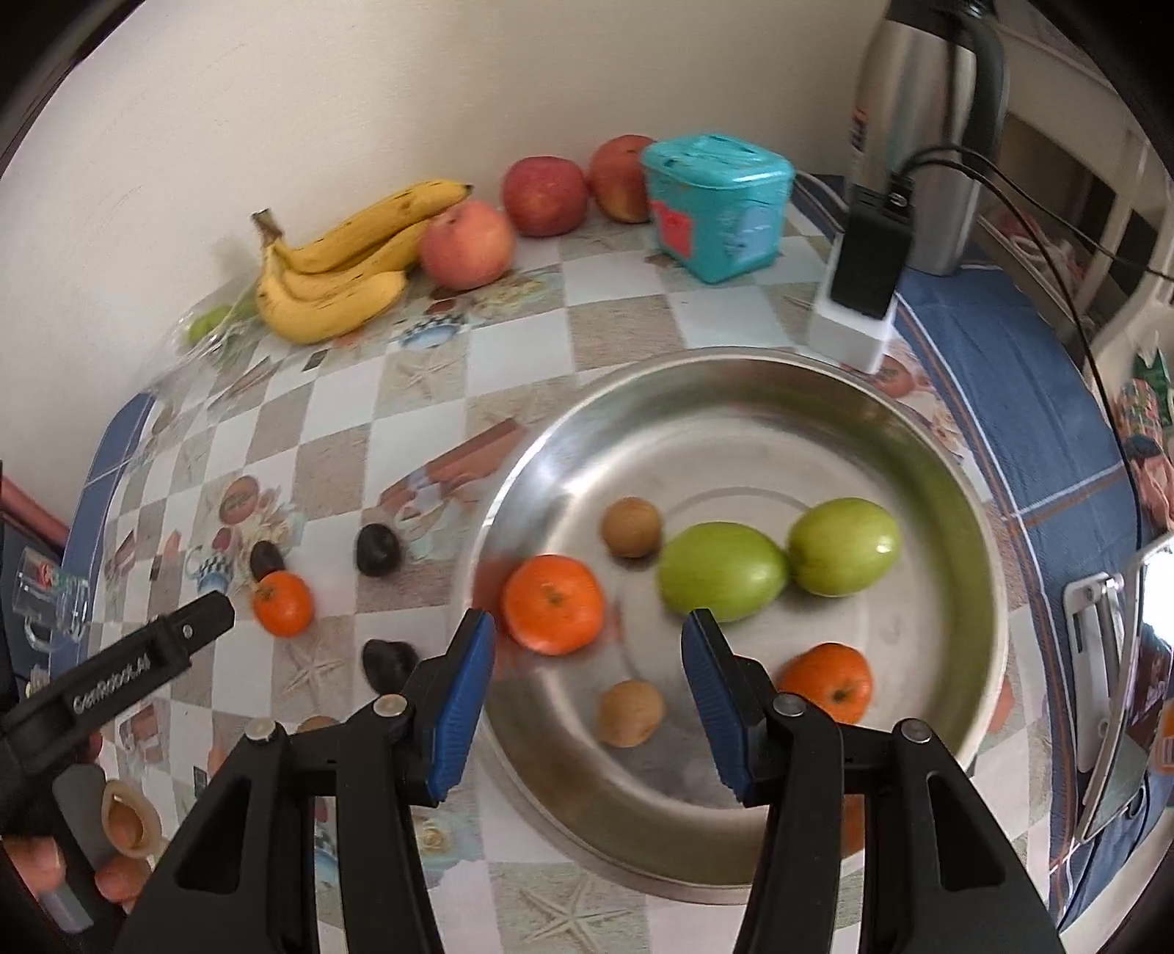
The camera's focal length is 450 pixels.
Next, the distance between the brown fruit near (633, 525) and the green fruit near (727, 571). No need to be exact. 5 centimeters
